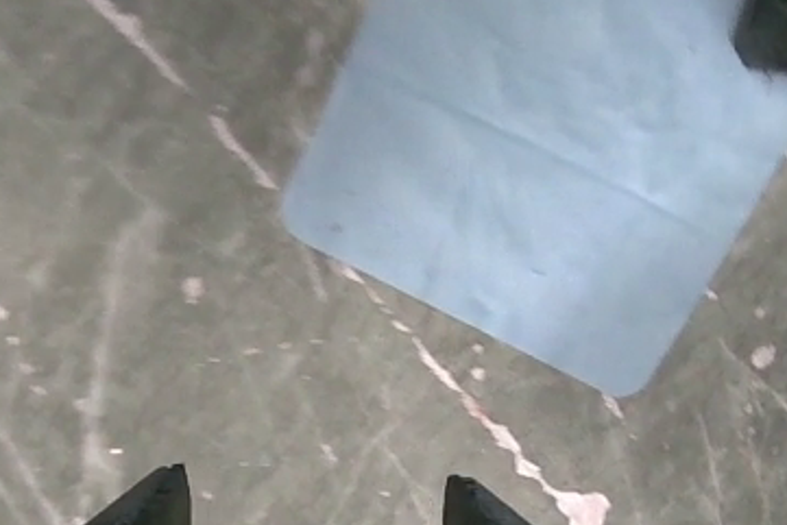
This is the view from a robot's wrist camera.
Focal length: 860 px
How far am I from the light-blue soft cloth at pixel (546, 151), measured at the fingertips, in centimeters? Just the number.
17.4
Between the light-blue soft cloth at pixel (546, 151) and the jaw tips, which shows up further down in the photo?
the jaw tips
